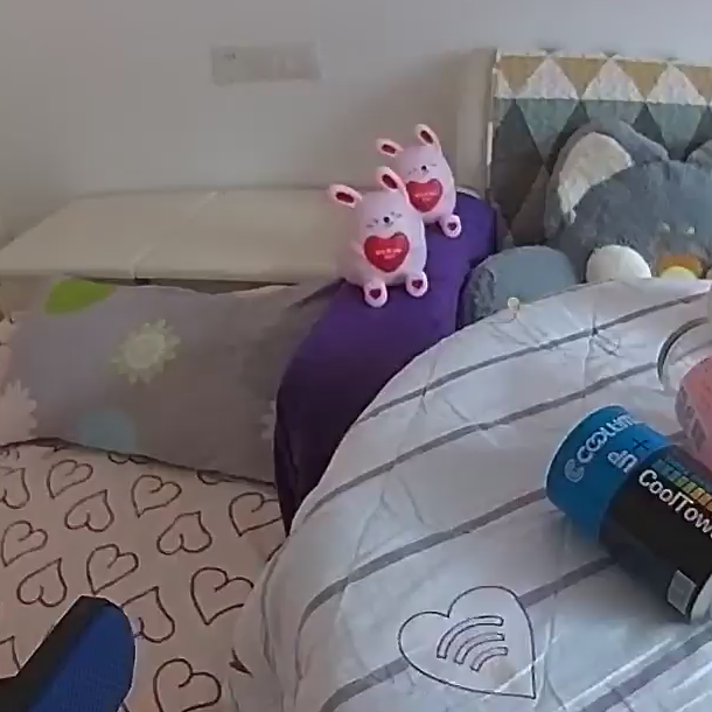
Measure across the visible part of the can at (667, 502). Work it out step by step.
Actual span: about 6.3 cm
Edge pixels: (621, 566), (698, 462)
Span in pixels = sqrt((698 - 621)^2 + (566 - 462)^2) = 129 px
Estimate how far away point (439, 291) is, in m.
0.937
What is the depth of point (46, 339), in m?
1.172
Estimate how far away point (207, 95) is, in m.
1.464
